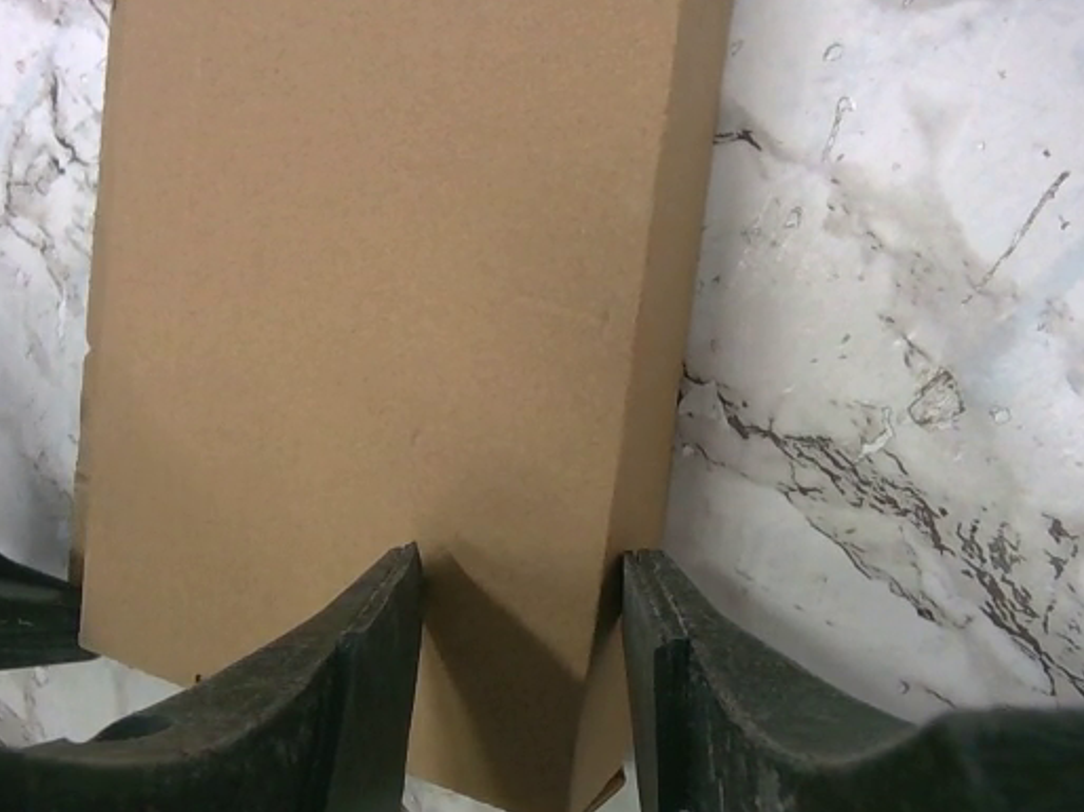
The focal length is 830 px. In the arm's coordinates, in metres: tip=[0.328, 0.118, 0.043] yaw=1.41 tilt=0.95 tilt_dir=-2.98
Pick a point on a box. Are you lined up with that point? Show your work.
Box: pixel (403, 178)
Going straight down, the gripper lands at: (522, 563)
Error right in the picture ≈ -0.022 m
Error up in the picture ≈ 0.070 m
Picture right, in the arm's axes = (cos(yaw), sin(yaw)) = (cos(1.41), sin(1.41)) = (0.160, 0.987)
Picture up, in the arm's axes = (-sin(yaw), cos(yaw)) = (-0.987, 0.160)
Move = error right · picture right + error up · picture up = -0.022 · (0.160, 0.987) + 0.070 · (-0.987, 0.160) = (-0.073, -0.011) m
Target = tip + move = (0.328, 0.118) + (-0.073, -0.011) = (0.255, 0.107) m
Length of the move = √((-0.073)² + (-0.011)²) = 0.074 m
Lined up (within 0.02 m)? 0.074 ≥ 0.02, so no
